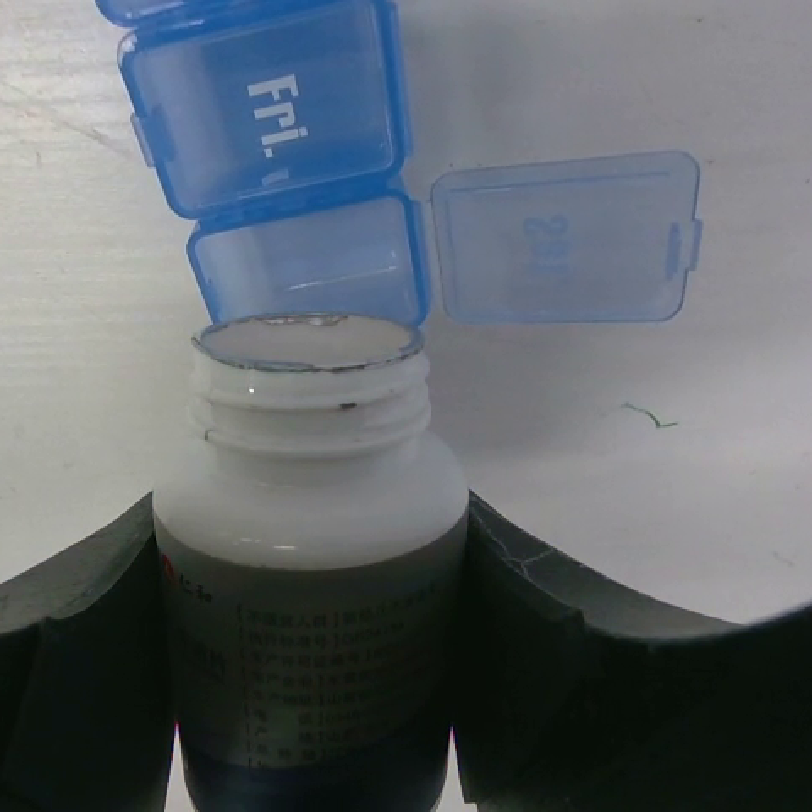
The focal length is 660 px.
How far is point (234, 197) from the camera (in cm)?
10.4
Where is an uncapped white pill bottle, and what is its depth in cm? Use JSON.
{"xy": [310, 560], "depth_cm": 8.5}
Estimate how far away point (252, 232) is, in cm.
10.8
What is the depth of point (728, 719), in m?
0.045
